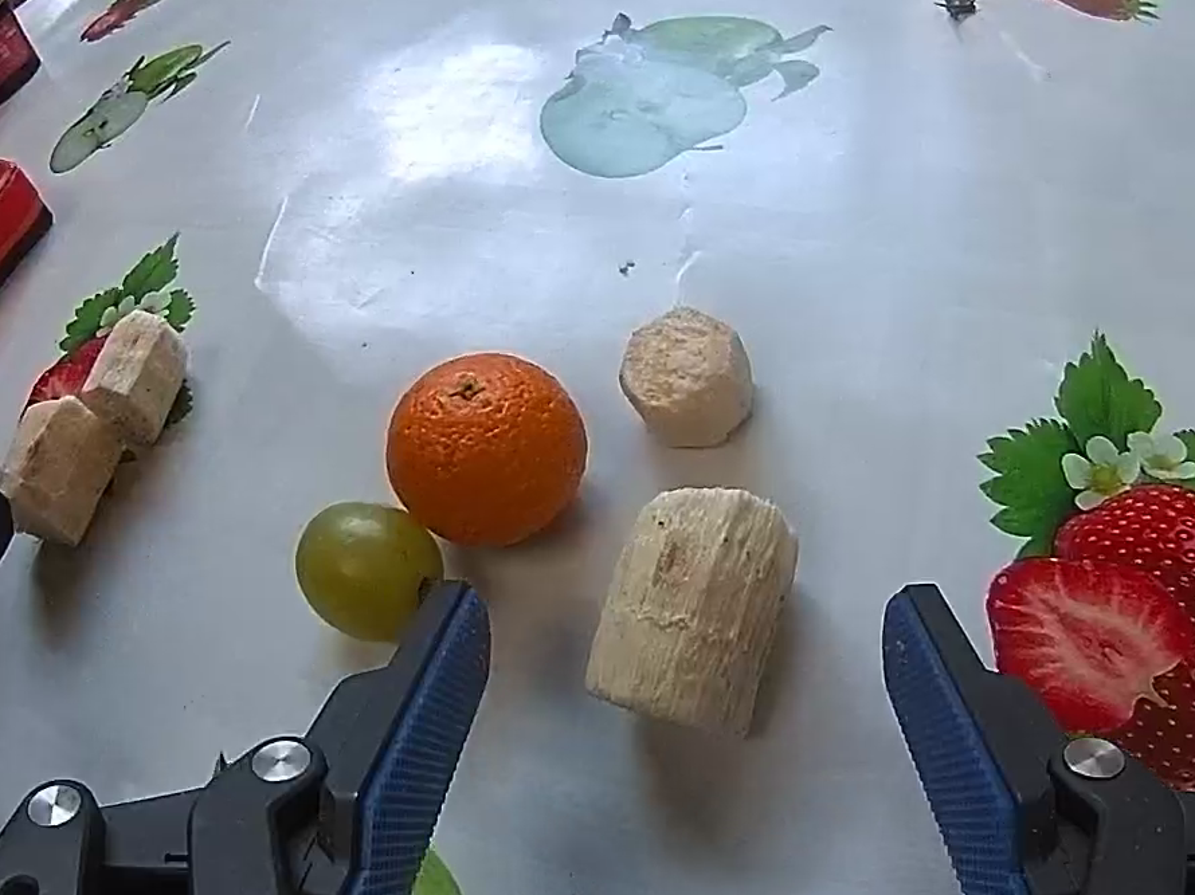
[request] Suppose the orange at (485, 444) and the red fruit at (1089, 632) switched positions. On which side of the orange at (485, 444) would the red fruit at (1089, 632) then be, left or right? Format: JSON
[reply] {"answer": "left"}
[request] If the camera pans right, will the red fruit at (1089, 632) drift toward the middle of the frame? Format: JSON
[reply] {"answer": "yes"}
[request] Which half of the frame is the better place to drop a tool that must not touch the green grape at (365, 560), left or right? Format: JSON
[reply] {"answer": "right"}
